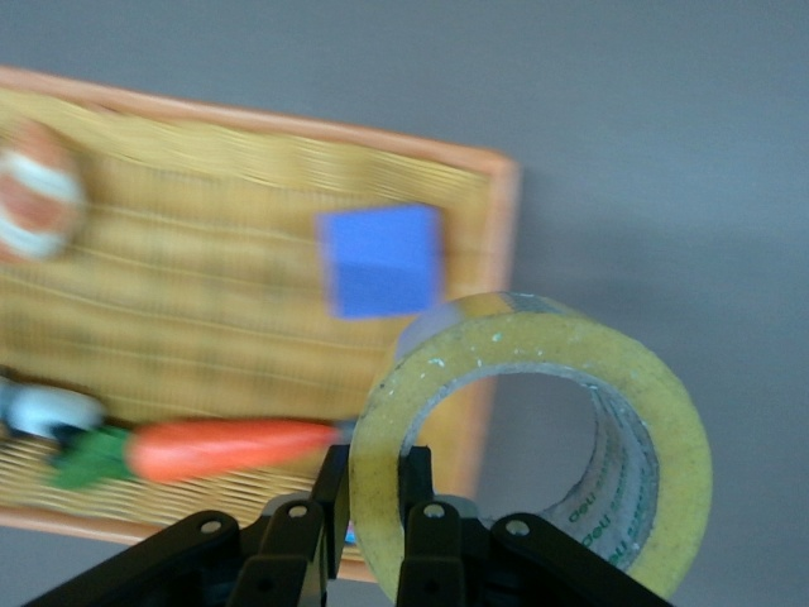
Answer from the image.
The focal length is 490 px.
Pretend the robot grabs the carrot and brings it to the tape. Does the gripper carry it left or right in the frame?
Right
What horizontal direction, left or right, takes the basket at pixel (183, 306) to the tape in this picture?
Right
In this gripper camera view, is the carrot too wide to fit between fingers that open to 2 centimeters? Yes or no?
Yes
